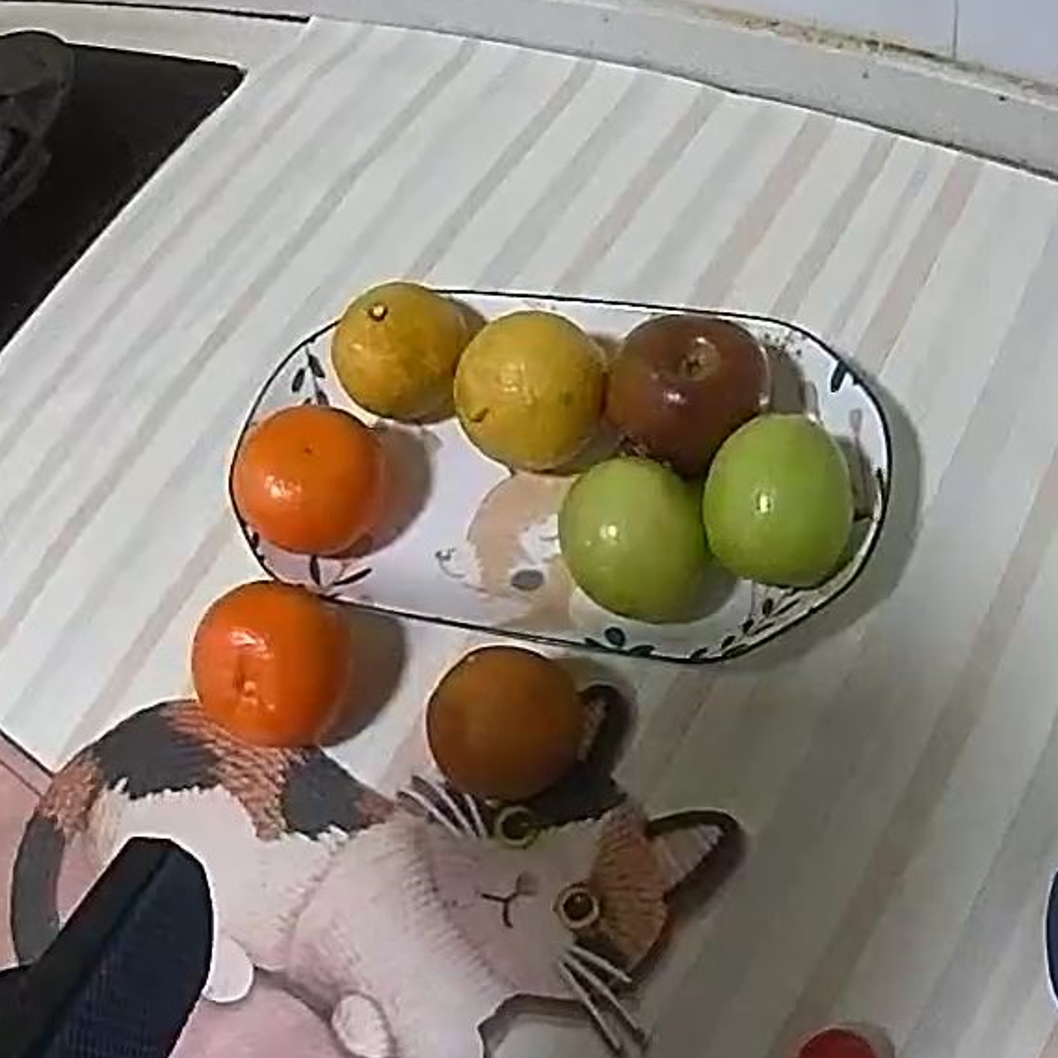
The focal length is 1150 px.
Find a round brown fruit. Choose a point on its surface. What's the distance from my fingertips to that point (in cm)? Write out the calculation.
Where the fingertips would meet: at (633, 857), depth ≈ 12.9 cm
Round brown fruit: at (502, 714), depth ≈ 38.7 cm
Ahead = object depth − fingertip depth = 38.7 − 12.9 = 25.8 cm
Right of the fingertips ≈ -4.2 cm
Down from the fingertips ≈ 2.3 cm
Straight-line distance = √(ahead² + right² + down²) = √(25.8² + (-4.2)² + 2.3²) = 26.2 cm
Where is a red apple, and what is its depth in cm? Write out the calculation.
Location: (688, 378)
Edges: (631, 443), (737, 326)
Apparent span = √((737 − 631)² + (443 − 326)²) = 158 px
Physical span ≈ 6.0 cm
Distance from the camera = focal length × physical span / apparent span = 1150 × 6.0 / 158 = 43.7 cm
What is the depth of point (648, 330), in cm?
44.1
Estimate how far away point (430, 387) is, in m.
0.478
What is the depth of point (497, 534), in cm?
47.2
